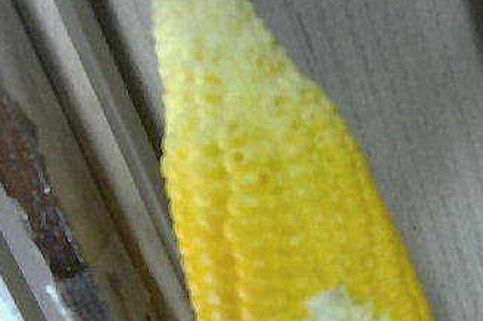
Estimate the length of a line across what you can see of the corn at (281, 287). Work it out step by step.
Actual span ≈ 4.6 cm
Edges: (196, 316), (404, 247)
Span in the image = √((404 − 196)² + (316 − 247)²) = 219 px
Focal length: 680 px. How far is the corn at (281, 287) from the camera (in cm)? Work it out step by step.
Distance from the camera = focal length × actual span ÷ span in the image = 680 × 4.6 ÷ 219 = 14.3 cm
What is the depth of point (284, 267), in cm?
13.5
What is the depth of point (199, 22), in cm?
13.7
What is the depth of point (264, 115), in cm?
13.6
